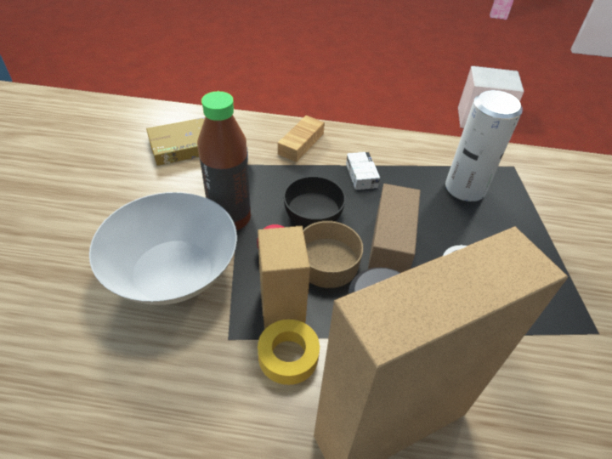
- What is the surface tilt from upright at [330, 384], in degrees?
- ~0 deg
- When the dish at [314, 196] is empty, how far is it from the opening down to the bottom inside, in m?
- ~0.023 m
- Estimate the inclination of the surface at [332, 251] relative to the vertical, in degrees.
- ~90 deg
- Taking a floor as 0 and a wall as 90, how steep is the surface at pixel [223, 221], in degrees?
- ~65 deg
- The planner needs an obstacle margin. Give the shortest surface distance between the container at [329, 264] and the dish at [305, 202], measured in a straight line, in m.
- ~0.007 m
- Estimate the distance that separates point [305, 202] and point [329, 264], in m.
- ~0.100 m
